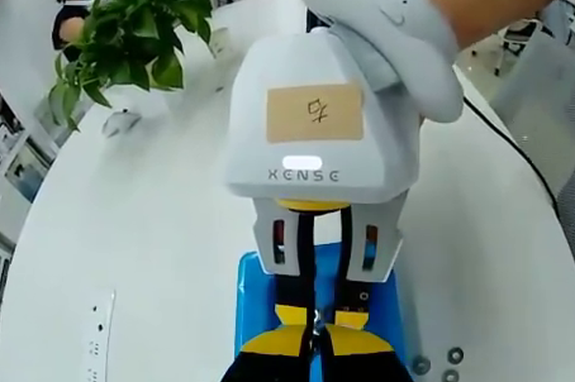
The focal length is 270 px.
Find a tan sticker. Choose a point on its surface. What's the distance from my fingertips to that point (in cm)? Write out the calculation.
Where the fingertips would meet: at (322, 329), depth ≈ 11.6 cm
Tan sticker: at (307, 111), depth ≈ 6.6 cm
Ahead = object depth − fingertip depth = 6.6 − 11.6 = -5.0 cm
Right of the fingertips ≈ -0.6 cm
Down from the fingertips ≈ -8.3 cm
Straight-line distance = √(ahead² + right² + down²) = √((-5.0)² + (-0.6)² + (-8.3)²) = 9.7 cm
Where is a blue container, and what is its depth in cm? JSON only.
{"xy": [256, 318], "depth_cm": 20.7}
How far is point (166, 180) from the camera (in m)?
0.37
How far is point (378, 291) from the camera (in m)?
0.19
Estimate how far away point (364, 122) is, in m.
0.07
